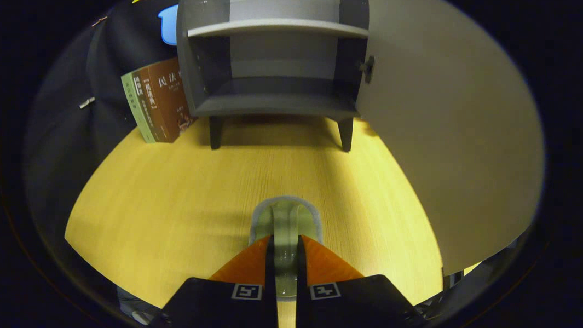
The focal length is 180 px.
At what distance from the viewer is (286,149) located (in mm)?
365

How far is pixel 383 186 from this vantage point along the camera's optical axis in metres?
0.296

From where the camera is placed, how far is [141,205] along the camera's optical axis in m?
0.245

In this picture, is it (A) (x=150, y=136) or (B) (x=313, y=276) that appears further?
(A) (x=150, y=136)

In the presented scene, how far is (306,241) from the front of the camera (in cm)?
13.3

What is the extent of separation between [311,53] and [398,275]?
0.641m

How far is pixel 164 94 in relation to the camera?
0.320m

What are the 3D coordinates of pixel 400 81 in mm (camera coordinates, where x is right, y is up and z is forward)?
(134, 115, 167)

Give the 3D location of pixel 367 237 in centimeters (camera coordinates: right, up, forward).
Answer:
(11.1, -12.2, 22.3)

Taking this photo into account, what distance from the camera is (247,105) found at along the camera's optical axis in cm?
30.3

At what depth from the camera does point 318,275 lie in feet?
0.271

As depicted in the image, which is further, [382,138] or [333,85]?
[333,85]

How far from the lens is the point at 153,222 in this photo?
0.224 m

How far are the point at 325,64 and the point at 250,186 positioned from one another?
47.6 centimetres

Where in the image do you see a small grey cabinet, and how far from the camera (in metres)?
(273,65), 0.482 metres

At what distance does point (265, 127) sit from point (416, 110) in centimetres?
34.0

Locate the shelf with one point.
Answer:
(277, 28)

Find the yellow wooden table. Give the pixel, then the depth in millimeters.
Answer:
[179, 191], 279 millimeters

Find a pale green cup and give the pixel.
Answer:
(286,219)

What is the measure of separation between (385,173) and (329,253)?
0.268 meters

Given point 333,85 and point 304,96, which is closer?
point 304,96
